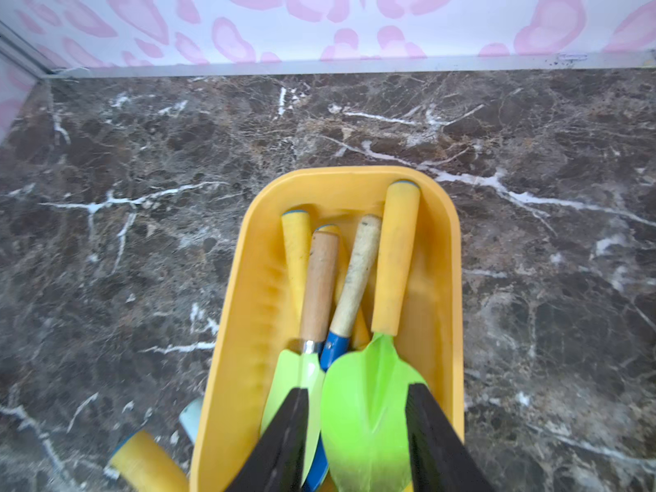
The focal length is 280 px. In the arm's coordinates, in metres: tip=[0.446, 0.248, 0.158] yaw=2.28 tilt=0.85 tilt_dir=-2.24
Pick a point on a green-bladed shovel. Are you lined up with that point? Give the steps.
Green-bladed shovel: pixel (366, 405)
Spot straight below the gripper: (381, 385)
Offset right in the image: about -0.009 m
Offset up in the image: about -0.011 m
Image right, in the arm's axes = (cos(yaw), sin(yaw)) = (cos(2.28), sin(2.28)) = (-0.651, 0.759)
Image up, in the arm's axes = (-sin(yaw), cos(yaw)) = (-0.759, -0.651)
Move = offset right * image right + offset up * image up = -0.009 * (-0.651, 0.759) + (-0.011) * (-0.759, -0.651) = (0.014, 0.000) m
Target = tip + move = (0.446, 0.248) + (0.014, 0.000) = (0.460, 0.248) m
Distance to move = sqrt(0.014^2 + 0.000^2) = 0.014 m
Lined up (within 0.02 m)? 0.014 < 0.02, so yes
